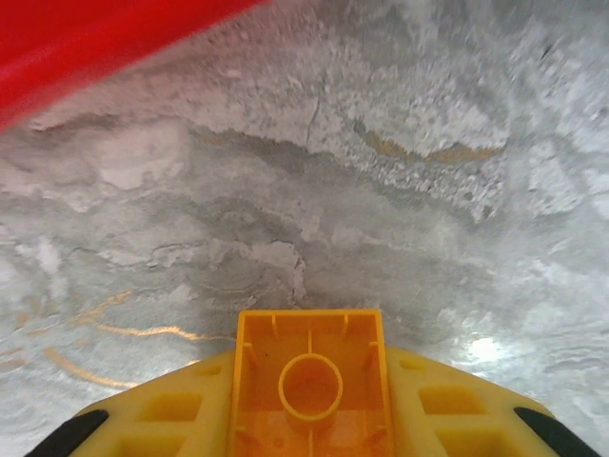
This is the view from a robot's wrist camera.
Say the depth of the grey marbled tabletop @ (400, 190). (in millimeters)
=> 98
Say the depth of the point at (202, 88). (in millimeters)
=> 92
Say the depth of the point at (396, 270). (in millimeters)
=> 101
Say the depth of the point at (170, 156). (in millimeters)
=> 94
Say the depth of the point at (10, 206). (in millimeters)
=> 95
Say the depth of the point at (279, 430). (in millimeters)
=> 79
